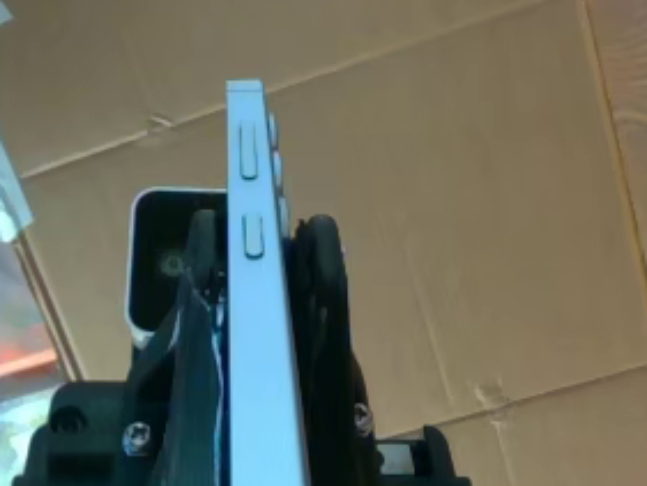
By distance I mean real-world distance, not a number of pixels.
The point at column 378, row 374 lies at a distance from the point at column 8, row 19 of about 51.6 cm.
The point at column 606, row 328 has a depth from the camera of 78.4 cm.
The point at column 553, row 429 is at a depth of 80.6 cm.
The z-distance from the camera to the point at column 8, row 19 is 71.5 cm.
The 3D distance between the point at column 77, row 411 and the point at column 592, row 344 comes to 71.1 cm.
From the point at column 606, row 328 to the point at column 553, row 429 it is 12.1 cm.
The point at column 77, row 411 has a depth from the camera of 16.0 cm.
